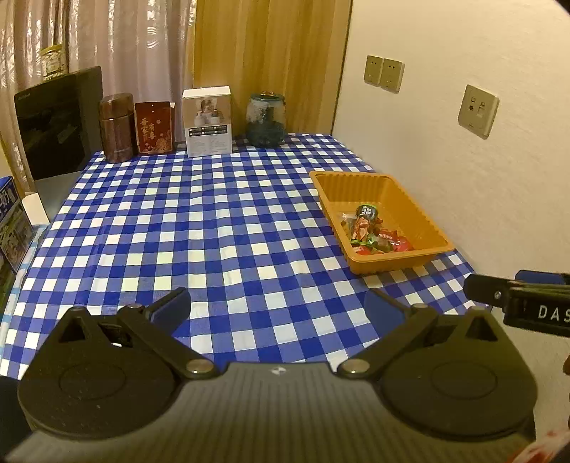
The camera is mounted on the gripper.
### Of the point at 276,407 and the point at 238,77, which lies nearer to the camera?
point at 276,407

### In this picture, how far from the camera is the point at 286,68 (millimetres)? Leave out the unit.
761

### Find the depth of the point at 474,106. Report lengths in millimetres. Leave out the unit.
377

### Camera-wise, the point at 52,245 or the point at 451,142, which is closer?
point at 52,245

